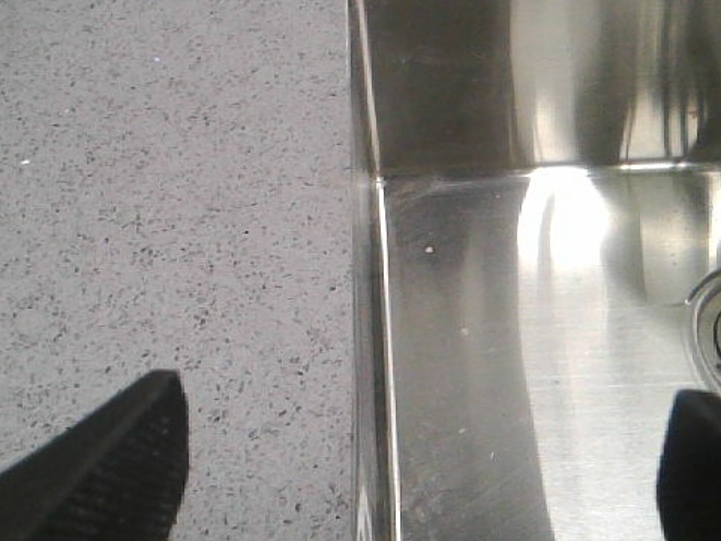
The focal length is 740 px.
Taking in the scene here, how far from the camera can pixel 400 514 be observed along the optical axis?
18.28 inches

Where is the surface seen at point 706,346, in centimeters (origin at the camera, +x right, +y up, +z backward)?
(24.1, -5.3, -51.3)

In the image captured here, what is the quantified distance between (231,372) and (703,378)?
1.149 feet

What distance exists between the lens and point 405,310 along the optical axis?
20.82 inches

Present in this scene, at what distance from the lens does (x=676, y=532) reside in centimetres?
10.8

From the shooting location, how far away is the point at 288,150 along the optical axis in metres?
0.357

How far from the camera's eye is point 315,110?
0.370 m

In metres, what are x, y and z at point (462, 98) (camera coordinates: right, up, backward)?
(0.074, 0.125, -0.526)

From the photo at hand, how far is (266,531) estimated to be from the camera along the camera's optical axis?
0.268 meters

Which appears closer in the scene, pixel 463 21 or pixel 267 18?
pixel 267 18

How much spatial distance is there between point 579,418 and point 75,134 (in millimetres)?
348

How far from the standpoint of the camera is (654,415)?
0.488m

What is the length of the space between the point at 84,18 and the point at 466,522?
1.207ft

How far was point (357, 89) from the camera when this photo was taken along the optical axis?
0.385m

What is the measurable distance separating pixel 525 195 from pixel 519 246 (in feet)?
0.156

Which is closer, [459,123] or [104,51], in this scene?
[104,51]

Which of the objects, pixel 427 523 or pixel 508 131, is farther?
pixel 508 131

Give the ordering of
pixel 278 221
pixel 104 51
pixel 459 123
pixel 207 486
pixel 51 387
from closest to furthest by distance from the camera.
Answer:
pixel 207 486 → pixel 51 387 → pixel 278 221 → pixel 104 51 → pixel 459 123

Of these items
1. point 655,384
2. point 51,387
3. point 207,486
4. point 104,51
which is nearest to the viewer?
point 207,486

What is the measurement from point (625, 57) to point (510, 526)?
0.317 meters

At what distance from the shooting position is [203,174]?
1.151 feet

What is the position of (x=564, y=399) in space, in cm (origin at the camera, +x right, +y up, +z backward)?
(13.5, -8.5, -49.4)

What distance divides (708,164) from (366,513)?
1.476 ft
